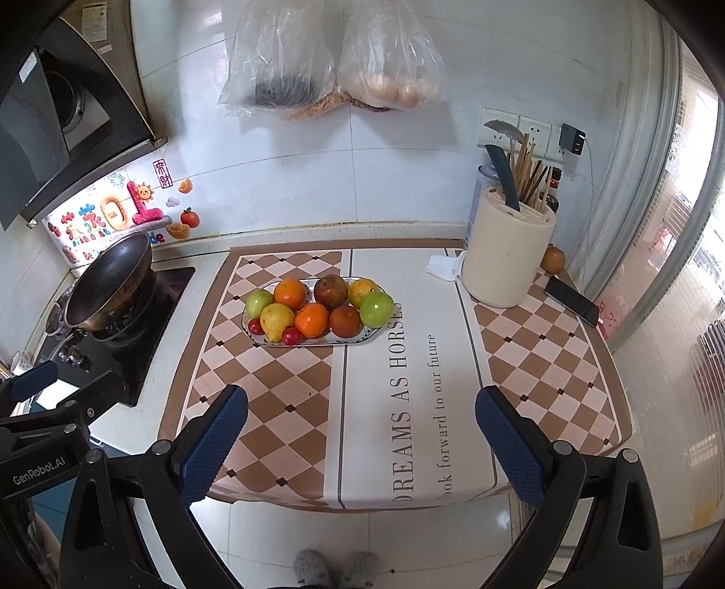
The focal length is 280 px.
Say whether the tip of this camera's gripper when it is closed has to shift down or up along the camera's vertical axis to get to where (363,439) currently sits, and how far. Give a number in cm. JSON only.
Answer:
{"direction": "down", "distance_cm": 15.6}

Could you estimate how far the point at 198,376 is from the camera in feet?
1.484

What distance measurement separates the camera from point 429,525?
2.747 feet

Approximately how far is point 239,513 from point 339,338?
40.21 inches

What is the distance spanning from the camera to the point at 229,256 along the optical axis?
2.226 ft

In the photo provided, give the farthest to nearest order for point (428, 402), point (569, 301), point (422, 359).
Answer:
point (569, 301), point (422, 359), point (428, 402)

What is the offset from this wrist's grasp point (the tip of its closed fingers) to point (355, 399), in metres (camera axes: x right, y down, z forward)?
(-0.008, 0.106, 0.292)

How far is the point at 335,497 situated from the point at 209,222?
26.99 inches

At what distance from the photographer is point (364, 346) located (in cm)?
48.4

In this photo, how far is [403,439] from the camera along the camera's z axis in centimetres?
37.5

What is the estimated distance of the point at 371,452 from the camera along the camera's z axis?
0.365 metres

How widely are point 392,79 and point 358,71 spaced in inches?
2.23

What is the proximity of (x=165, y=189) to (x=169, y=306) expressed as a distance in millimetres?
305

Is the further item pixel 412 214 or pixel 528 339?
pixel 412 214

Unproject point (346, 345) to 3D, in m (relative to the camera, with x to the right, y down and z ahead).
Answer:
(-0.024, 0.065, 0.487)

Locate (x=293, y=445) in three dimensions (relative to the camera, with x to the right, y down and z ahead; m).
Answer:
(-0.099, 0.205, 0.375)

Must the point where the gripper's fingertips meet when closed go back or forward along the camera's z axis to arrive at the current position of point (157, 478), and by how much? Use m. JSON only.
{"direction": "back", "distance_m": 0.077}

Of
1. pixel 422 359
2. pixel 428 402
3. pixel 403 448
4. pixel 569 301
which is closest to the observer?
pixel 403 448

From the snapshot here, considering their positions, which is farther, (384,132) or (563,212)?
(563,212)

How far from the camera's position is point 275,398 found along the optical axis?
1.396ft

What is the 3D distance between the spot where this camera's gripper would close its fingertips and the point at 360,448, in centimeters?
29.2

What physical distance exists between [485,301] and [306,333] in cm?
34.9

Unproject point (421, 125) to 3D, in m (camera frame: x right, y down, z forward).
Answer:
(0.122, -0.366, 0.465)

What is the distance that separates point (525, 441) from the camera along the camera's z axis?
0.072 meters

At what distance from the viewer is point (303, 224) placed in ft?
2.176

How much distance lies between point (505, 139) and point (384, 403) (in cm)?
57.9

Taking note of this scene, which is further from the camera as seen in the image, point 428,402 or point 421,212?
point 421,212
